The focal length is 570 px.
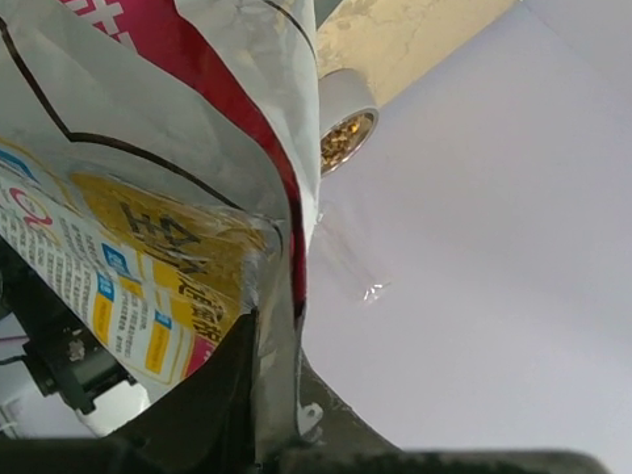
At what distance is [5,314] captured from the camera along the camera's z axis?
0.552 meters

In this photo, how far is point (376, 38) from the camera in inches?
26.37

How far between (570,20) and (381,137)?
0.329m

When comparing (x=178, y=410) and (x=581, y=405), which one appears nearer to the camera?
(x=178, y=410)

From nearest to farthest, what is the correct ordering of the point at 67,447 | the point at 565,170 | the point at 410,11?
the point at 67,447 → the point at 410,11 → the point at 565,170

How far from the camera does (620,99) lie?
874 millimetres

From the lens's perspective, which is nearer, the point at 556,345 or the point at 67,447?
the point at 67,447

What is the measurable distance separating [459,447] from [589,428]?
0.175m

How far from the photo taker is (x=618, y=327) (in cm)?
79.5

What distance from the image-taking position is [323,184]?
0.874m

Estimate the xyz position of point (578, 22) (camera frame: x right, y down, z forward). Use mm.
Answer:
(388, -317, 842)

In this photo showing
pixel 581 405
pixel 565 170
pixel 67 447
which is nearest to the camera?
pixel 67 447

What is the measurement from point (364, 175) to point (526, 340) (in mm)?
333

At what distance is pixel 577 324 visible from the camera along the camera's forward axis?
79.9cm

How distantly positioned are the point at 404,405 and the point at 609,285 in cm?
33.6

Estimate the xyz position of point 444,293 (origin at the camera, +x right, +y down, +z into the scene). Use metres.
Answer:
(0.184, 0.081, 0.820)

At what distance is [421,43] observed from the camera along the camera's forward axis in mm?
774

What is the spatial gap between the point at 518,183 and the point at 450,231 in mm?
128

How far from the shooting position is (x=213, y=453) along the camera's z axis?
67mm

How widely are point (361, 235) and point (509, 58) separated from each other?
0.372 meters

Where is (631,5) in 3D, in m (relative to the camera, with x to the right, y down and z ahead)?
(0.414, -0.304, 0.748)

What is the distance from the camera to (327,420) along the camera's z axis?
0.273ft

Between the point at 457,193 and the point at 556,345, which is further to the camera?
the point at 457,193
